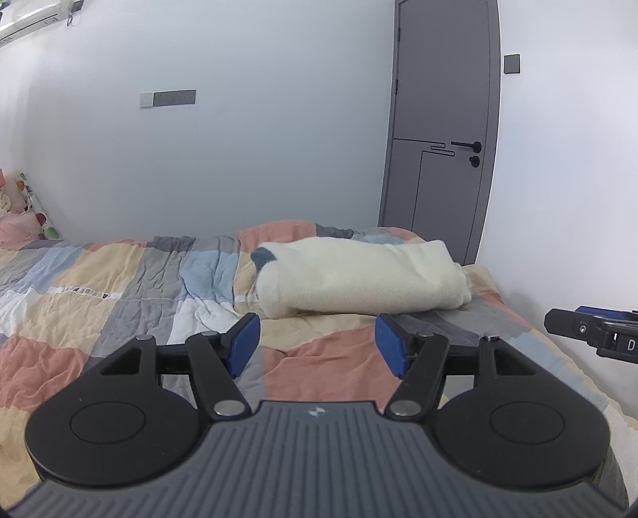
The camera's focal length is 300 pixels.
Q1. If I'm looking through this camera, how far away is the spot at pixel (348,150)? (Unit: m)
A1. 1.91

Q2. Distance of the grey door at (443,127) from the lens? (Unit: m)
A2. 1.40

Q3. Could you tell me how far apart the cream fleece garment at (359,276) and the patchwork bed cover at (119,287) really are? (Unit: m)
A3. 0.51

